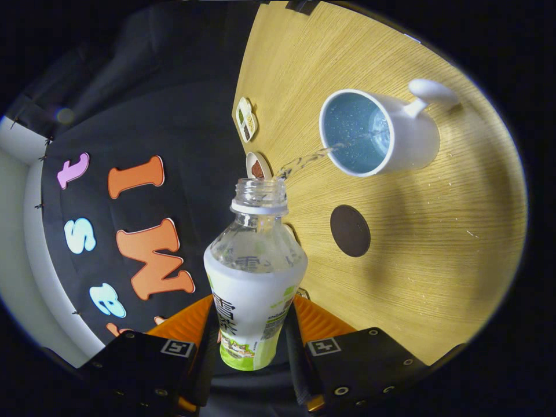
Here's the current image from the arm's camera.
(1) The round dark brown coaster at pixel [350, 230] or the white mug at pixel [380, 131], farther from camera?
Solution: the round dark brown coaster
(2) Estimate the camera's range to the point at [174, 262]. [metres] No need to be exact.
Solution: 0.68 m
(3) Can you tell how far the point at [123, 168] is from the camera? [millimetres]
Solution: 671 mm
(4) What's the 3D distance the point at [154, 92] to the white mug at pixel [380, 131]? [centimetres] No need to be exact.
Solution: 118 cm
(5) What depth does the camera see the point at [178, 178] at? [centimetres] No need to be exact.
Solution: 74 cm
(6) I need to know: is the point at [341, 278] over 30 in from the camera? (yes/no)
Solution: no
